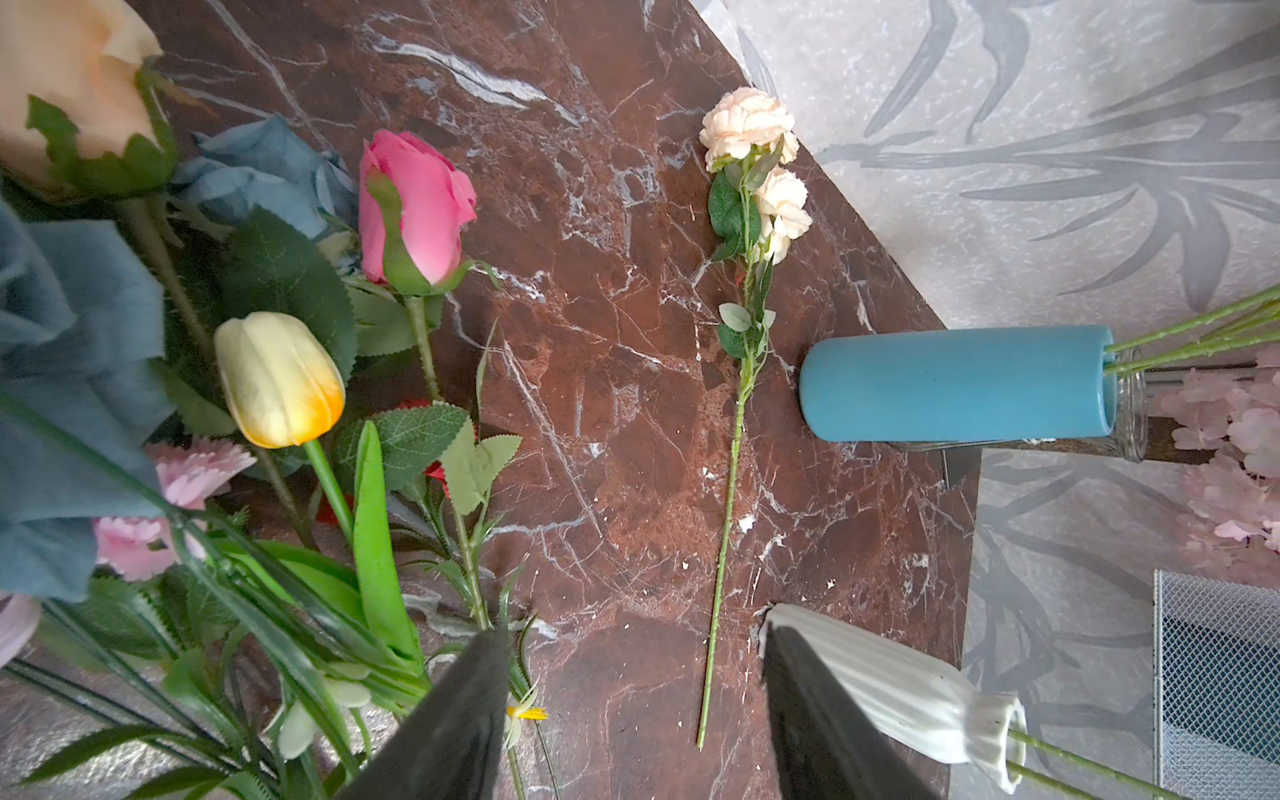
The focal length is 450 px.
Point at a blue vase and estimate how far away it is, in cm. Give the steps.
Pixel: (984, 385)
Edge pixels: (955, 330), (959, 441)
Apparent size = sqrt((959 - 955)^2 + (441 - 330)^2) = 111 px
Physical size ≈ 8.4 cm
Distance = focal length * physical size / apparent size = 450 * 8.4 / 111 = 34.1 cm
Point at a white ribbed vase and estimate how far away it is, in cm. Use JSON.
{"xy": [909, 690], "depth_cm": 31.2}
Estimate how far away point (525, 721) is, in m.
0.279
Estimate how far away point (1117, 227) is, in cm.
49.3
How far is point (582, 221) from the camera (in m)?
0.315
